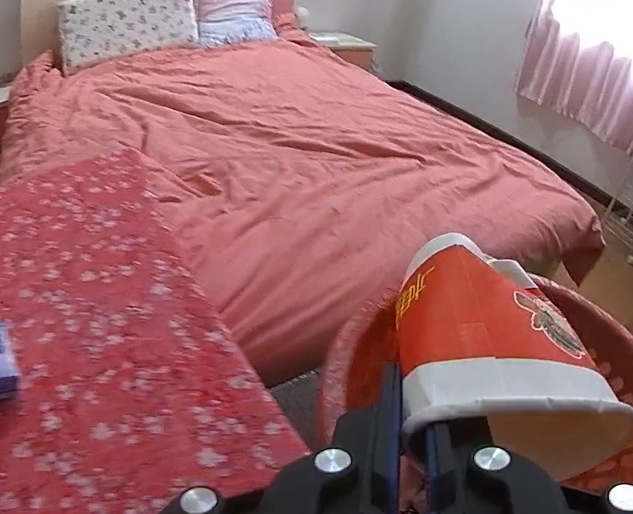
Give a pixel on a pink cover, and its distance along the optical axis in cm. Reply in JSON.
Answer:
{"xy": [303, 165], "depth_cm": 99.0}

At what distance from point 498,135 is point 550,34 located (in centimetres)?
75.7

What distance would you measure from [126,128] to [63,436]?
3.584 feet

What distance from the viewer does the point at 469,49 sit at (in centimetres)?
249.3

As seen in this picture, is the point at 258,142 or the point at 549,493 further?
the point at 258,142

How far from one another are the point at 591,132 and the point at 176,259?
2.399 meters

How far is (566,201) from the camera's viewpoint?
100.3 cm

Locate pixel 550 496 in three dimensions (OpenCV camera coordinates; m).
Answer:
(0.038, 0.042, 0.058)

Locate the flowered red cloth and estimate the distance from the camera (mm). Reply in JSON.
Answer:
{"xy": [84, 377], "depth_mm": 229}

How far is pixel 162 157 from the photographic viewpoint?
38.62 inches

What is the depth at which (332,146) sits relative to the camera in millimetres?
1096

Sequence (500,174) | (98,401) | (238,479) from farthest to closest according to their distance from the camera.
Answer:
(500,174) > (98,401) > (238,479)

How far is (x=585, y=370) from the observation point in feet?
0.315

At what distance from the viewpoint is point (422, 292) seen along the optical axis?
13.8cm

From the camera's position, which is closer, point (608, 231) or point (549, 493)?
point (549, 493)

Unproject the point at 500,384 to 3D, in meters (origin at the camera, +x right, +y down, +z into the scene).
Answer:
(0.042, 0.030, 0.092)

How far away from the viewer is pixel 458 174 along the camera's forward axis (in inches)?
39.79

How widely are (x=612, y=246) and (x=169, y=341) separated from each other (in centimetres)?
207.1

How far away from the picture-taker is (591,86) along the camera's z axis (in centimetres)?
182.8
